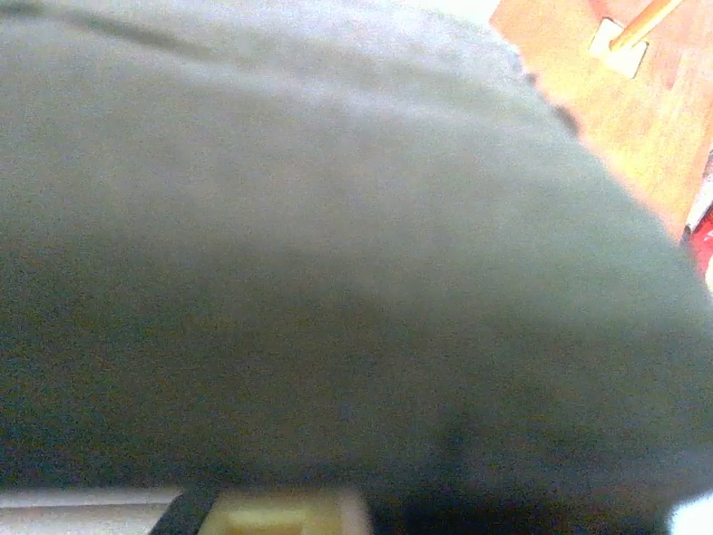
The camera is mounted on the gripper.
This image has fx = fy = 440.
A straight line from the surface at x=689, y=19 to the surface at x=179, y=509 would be 29.5 cm long.
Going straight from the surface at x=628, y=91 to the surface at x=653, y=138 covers 2.5 cm.
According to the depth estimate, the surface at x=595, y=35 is 20.6 cm from the camera.
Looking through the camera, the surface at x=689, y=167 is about 19.6 cm away.
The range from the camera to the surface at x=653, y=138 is 19.7 cm.
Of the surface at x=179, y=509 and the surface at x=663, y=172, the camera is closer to the surface at x=179, y=509.
